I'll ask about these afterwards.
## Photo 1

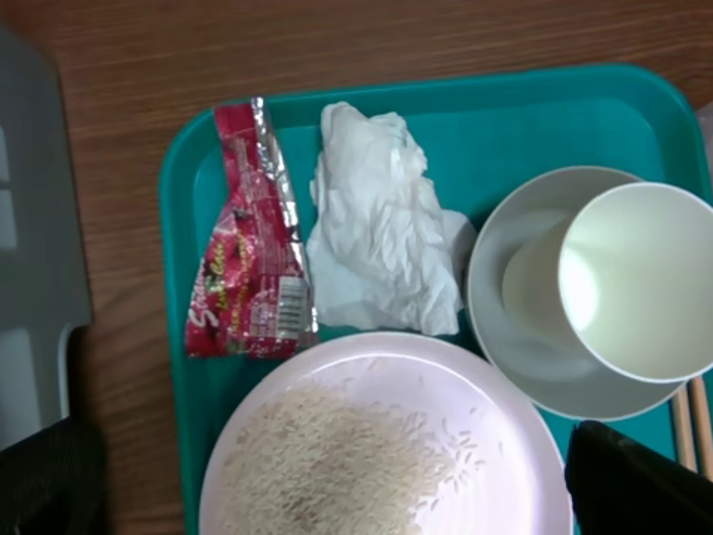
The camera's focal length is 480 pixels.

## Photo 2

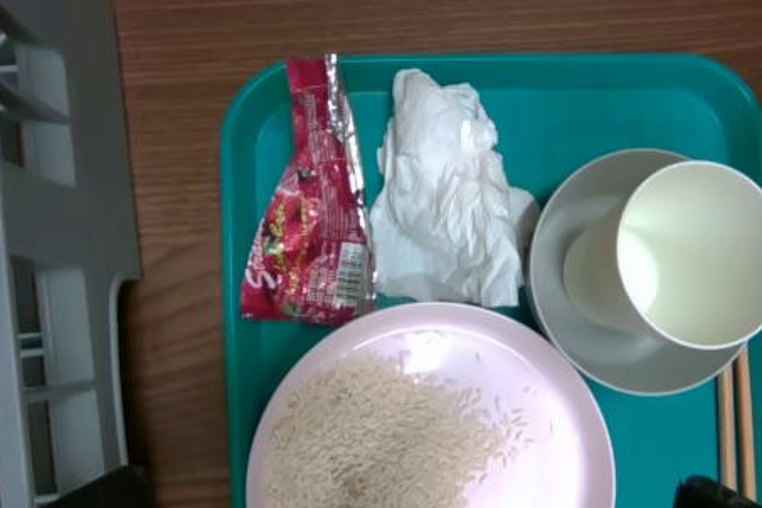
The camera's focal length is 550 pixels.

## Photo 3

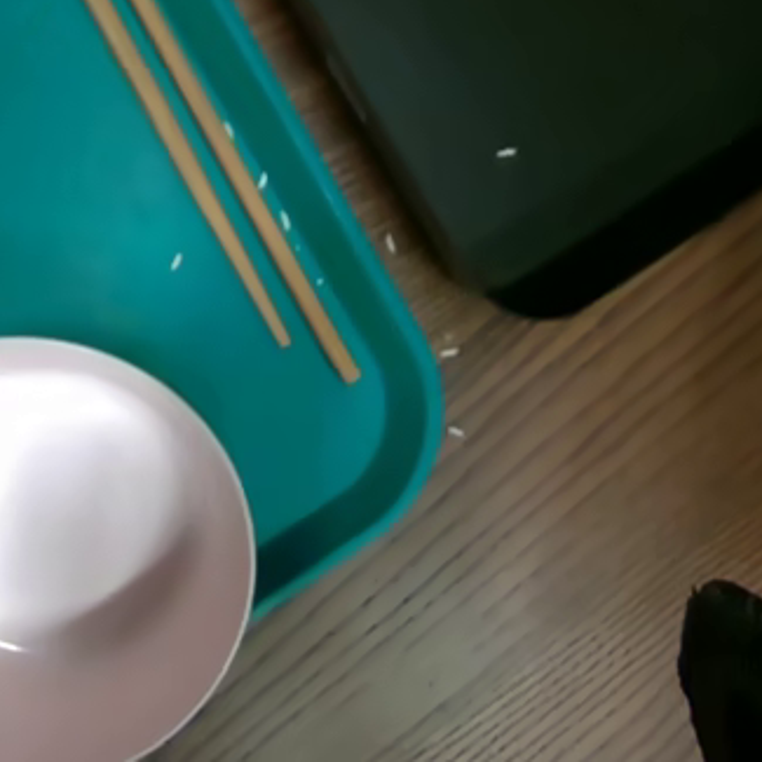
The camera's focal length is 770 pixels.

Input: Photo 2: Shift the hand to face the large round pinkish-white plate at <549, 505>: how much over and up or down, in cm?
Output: 7 right / 16 down
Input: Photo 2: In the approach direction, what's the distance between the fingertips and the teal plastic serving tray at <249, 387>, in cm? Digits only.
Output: 16
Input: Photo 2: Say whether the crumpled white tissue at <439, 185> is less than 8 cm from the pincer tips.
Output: no
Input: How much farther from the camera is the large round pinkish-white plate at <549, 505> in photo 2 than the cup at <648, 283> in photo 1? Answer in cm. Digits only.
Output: 7
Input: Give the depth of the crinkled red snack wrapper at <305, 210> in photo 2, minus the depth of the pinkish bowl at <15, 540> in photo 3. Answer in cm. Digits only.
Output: 5
